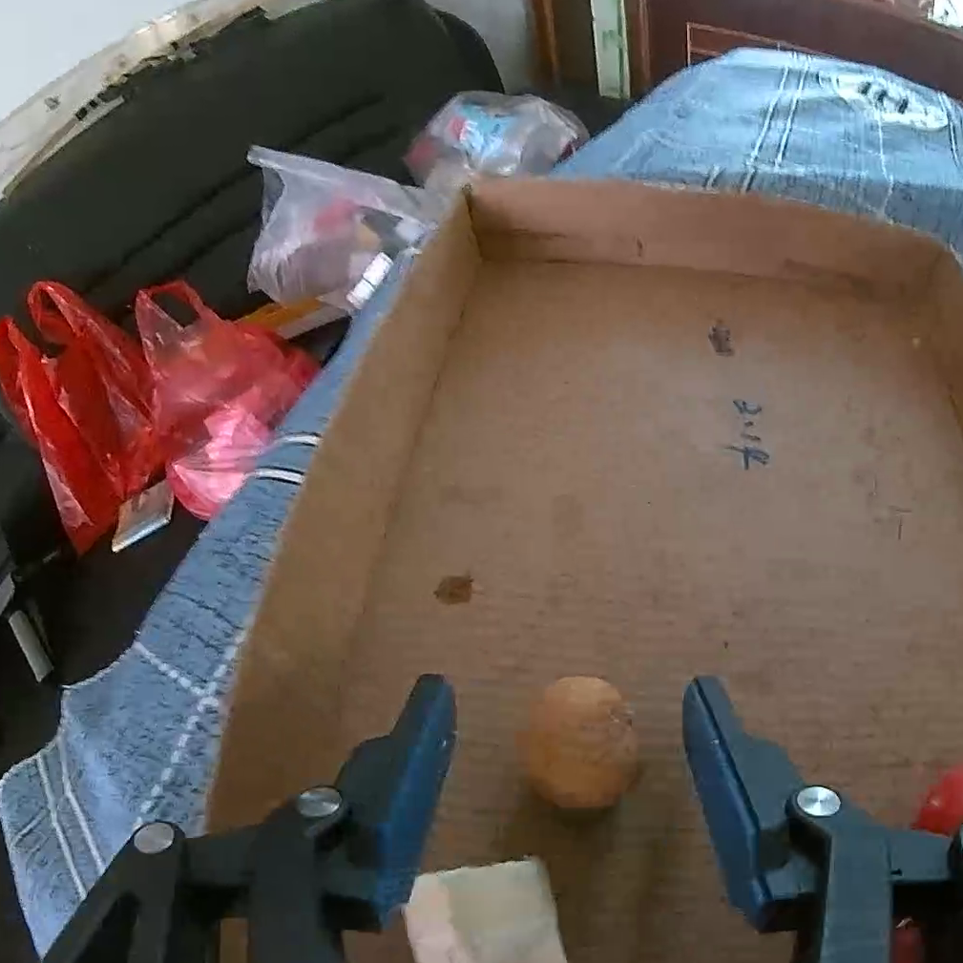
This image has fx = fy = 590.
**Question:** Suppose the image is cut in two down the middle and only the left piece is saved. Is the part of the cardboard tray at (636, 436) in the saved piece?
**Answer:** no

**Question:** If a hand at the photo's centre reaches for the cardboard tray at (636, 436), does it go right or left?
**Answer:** right

